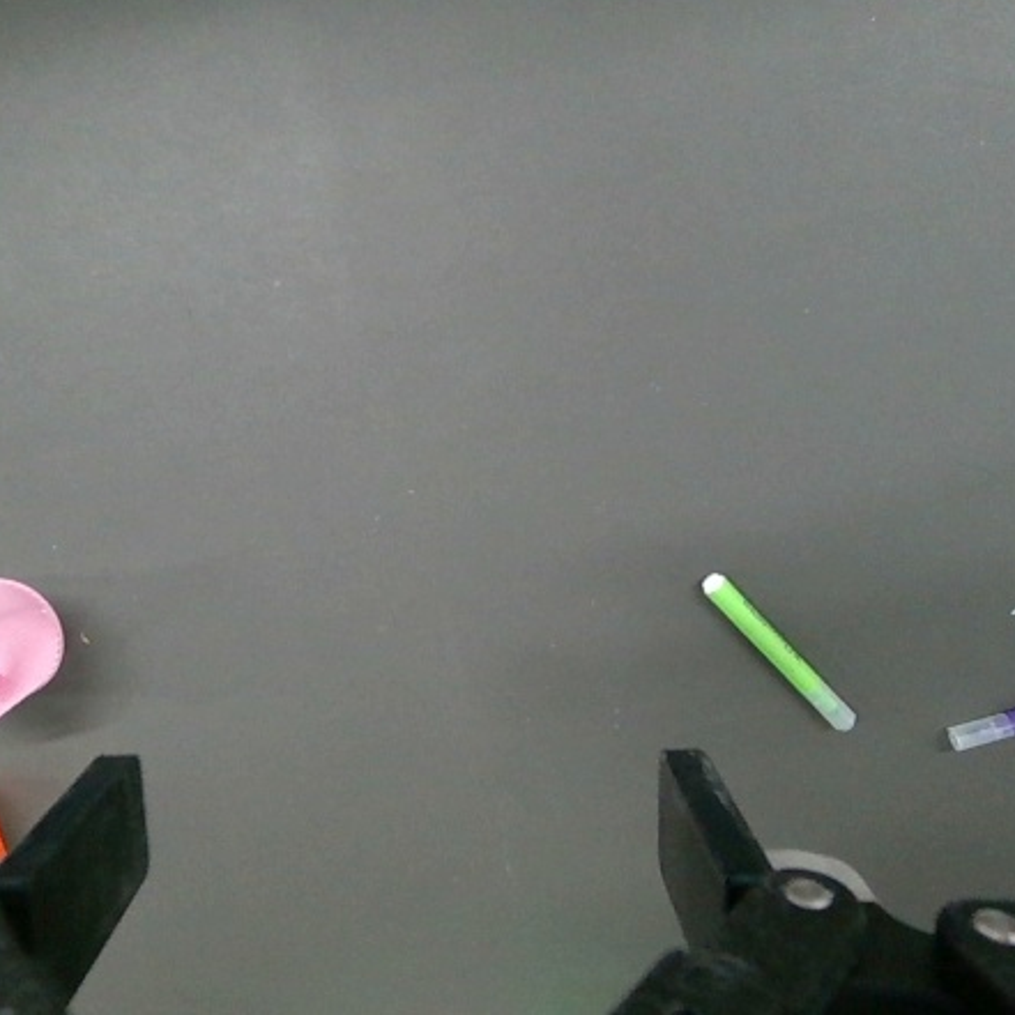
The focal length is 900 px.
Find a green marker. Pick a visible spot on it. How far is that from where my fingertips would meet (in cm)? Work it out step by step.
Where the fingertips would meet: pixel (404, 809), depth ≈ 16.4 cm
Green marker: pixel (716, 588), depth ≈ 54.4 cm
Forward = object depth − fingertip depth = 54.4 − 16.4 = 38.0 cm
Right of the fingertips ≈ 16.7 cm
Down from the fingertips ≈ 0.8 cm
Straight-line distance = √(forward² + right² + down²) = √(38.0² + 16.7² + 0.8²) = 41.5 cm
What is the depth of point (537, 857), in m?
0.586
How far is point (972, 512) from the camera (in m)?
0.540
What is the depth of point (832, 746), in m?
0.567
